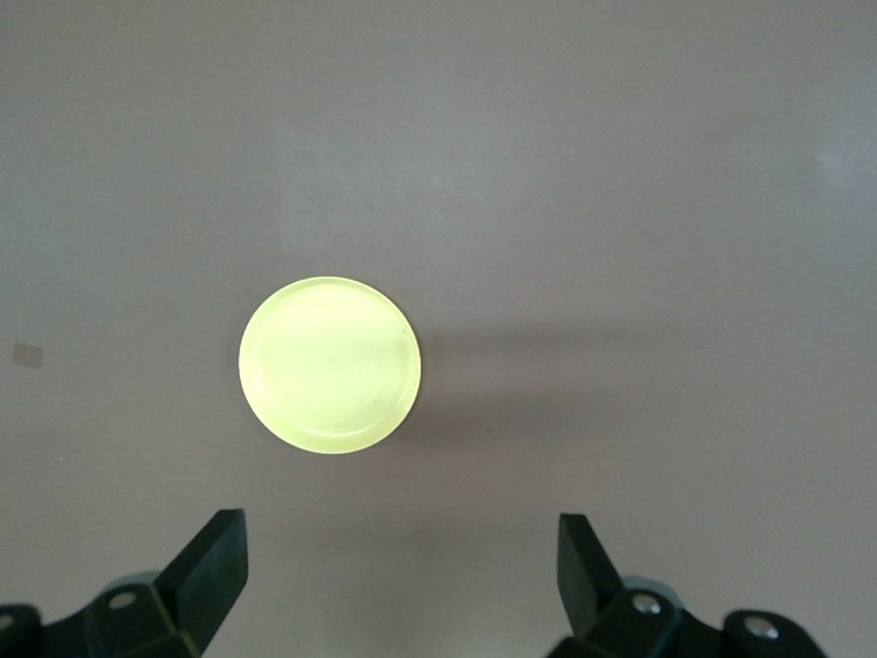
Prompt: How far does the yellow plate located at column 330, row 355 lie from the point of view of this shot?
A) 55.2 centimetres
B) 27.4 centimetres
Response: A)

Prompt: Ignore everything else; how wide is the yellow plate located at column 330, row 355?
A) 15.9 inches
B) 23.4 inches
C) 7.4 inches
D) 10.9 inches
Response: C)

